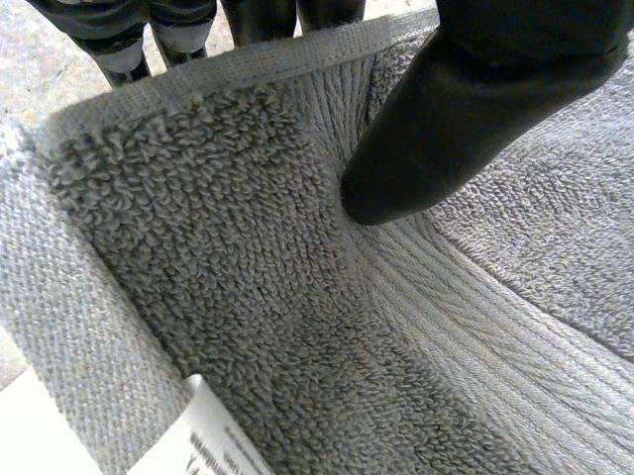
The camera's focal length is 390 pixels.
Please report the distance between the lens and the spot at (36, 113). 0.454 meters
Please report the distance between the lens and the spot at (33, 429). 0.376 meters
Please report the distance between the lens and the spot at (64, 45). 0.457 meters
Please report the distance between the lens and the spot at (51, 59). 0.453 meters
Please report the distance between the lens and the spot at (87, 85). 0.476 meters
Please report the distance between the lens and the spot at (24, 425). 0.392 meters
